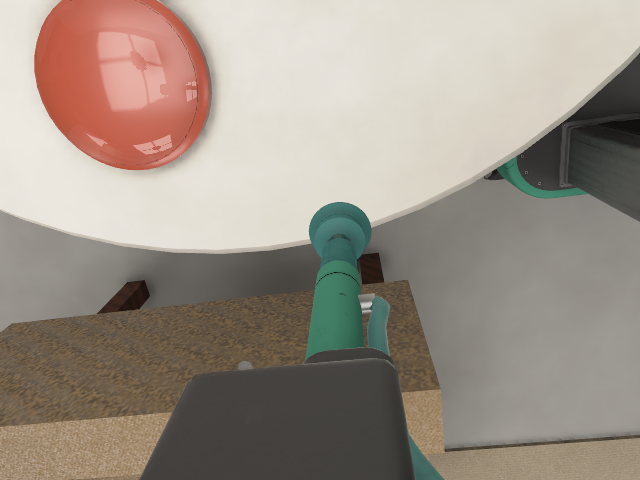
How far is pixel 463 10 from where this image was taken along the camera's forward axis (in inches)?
17.27

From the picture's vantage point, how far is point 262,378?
0.062m

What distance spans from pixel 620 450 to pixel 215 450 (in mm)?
2027

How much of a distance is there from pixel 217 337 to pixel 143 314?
0.231m

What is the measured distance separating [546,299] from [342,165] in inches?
45.44

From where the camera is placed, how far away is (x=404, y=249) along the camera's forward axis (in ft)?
4.412

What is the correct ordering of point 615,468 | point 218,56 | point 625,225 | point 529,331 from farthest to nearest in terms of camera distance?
point 615,468 > point 529,331 > point 625,225 > point 218,56

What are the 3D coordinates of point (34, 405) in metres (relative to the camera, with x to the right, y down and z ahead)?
(-0.464, 0.269, 0.713)

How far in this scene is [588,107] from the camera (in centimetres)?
92.1

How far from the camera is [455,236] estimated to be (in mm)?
1321

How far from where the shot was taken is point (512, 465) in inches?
64.52

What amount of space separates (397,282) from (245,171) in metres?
0.500

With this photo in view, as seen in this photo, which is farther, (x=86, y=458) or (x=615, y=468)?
(x=615, y=468)

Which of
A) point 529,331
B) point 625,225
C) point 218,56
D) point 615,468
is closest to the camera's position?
point 218,56

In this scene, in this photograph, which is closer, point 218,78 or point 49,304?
point 218,78

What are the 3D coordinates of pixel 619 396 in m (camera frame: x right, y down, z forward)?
(1.034, 0.540, 1.516)

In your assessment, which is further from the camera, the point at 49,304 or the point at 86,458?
the point at 49,304

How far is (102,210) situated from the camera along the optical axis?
21.19 inches

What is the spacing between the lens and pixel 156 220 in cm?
54.0

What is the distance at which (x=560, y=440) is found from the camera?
1.602m

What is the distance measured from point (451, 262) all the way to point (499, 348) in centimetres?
36.7

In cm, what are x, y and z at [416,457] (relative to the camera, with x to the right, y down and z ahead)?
(2.0, 4.6, 9.3)

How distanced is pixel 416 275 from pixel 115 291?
98.2 centimetres
